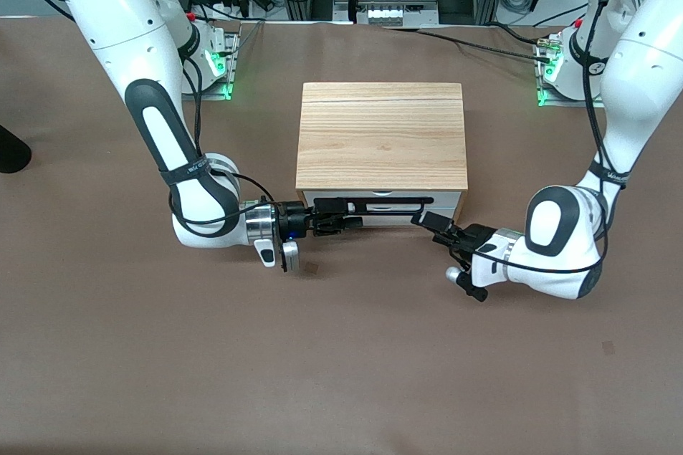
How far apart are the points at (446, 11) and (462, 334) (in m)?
1.930
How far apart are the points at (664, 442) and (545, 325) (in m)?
0.331
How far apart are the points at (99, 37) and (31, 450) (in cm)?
85.5
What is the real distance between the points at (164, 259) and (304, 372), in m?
0.440
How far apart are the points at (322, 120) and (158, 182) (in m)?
0.494
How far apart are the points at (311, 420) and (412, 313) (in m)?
0.321
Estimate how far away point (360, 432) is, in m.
0.992
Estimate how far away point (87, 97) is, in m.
1.265
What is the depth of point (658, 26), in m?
0.600
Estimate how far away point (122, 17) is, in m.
0.630
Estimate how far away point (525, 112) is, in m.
1.247
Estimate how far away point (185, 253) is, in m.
1.124
